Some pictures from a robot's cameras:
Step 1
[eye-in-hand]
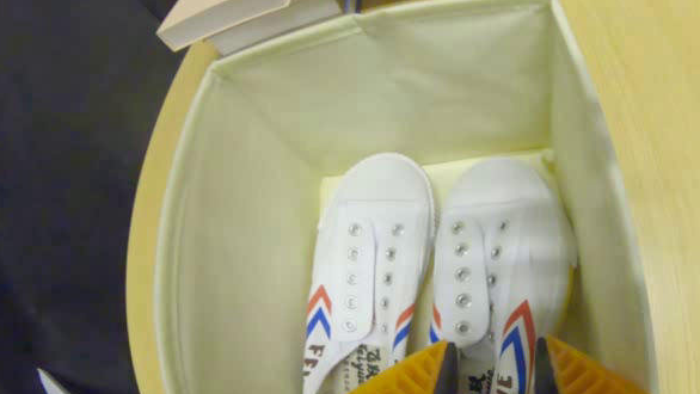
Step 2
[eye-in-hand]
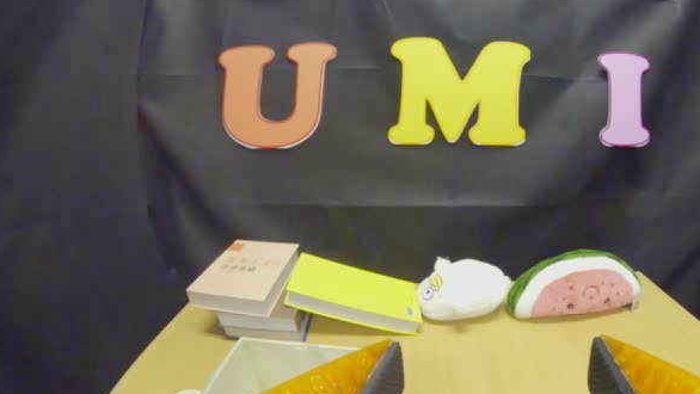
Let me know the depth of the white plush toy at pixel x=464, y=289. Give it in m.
0.720 m
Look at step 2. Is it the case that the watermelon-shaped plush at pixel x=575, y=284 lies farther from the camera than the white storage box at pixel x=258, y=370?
yes
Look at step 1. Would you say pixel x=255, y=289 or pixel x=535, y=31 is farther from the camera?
pixel x=255, y=289
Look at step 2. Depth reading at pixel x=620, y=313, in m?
0.649 m
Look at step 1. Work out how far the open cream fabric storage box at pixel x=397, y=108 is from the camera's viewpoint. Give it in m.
0.234 m
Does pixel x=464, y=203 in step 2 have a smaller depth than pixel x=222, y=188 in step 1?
no
